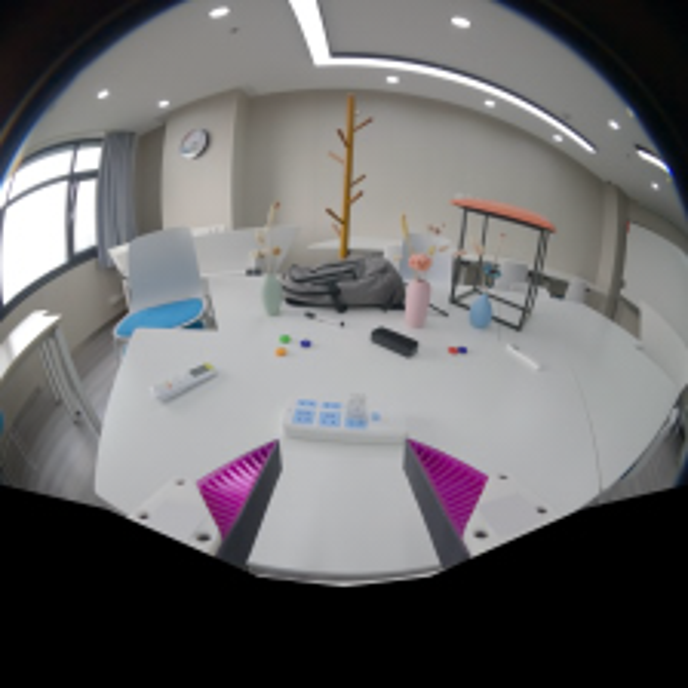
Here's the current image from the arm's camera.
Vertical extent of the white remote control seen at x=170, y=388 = 3.0 centimetres.
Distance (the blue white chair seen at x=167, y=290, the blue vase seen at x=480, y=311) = 142.5 centimetres.
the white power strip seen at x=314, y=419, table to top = 5.6 centimetres.
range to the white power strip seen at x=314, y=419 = 45.1 centimetres.
